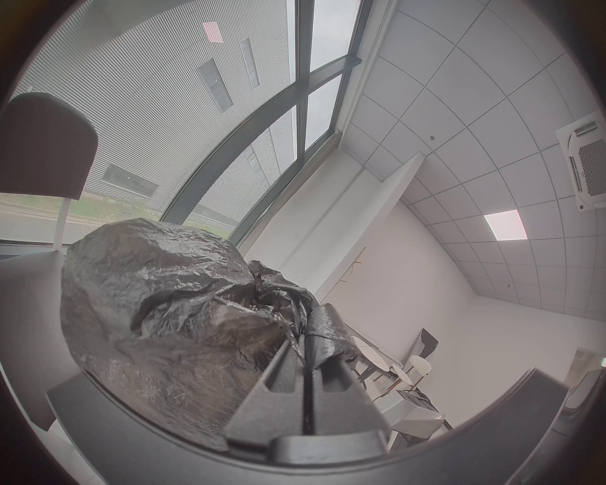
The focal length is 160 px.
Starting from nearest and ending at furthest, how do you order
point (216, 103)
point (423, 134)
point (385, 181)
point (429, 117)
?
point (216, 103) < point (429, 117) < point (423, 134) < point (385, 181)

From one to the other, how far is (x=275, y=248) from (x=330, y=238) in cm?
98.8

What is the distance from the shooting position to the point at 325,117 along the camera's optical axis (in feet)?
6.767

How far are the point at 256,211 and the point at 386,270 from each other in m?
2.512

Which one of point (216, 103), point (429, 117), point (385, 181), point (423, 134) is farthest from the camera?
point (385, 181)

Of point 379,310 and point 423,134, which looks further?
point 379,310

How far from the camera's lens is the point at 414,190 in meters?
2.372

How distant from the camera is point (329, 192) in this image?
113.96 inches

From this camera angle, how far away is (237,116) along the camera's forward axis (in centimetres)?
101.7

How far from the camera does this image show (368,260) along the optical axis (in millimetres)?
2786

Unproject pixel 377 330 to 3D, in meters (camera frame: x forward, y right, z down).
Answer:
(2.696, 1.405, 1.651)

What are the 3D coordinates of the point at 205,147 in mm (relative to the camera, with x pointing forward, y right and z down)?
(998, -724, -718)

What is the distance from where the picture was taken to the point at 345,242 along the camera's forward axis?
6.923ft

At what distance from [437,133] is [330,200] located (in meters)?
1.965

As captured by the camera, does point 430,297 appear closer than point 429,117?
No

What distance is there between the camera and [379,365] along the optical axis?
152.2cm

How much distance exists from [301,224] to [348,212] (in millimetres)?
878

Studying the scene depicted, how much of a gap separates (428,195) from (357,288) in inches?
78.45

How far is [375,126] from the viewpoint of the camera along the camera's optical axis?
185.0 centimetres

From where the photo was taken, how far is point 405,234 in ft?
9.376

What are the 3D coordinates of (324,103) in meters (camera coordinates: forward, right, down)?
(1.711, 0.283, -1.825)

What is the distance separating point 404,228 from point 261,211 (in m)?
2.671

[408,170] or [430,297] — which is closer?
[408,170]
